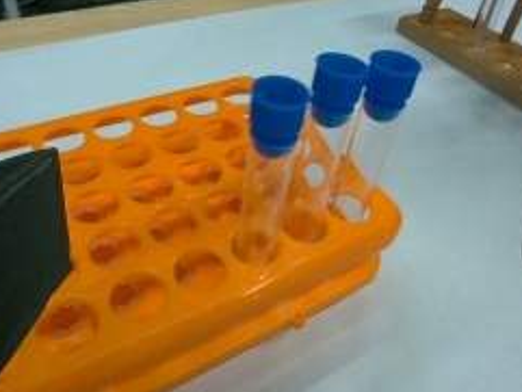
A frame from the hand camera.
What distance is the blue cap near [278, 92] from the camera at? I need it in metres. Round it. approx. 0.13 metres
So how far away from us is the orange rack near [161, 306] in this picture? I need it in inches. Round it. approx. 6 inches
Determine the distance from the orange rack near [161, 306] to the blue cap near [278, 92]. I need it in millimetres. approx. 80 millimetres
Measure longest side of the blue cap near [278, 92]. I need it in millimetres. approx. 23 millimetres
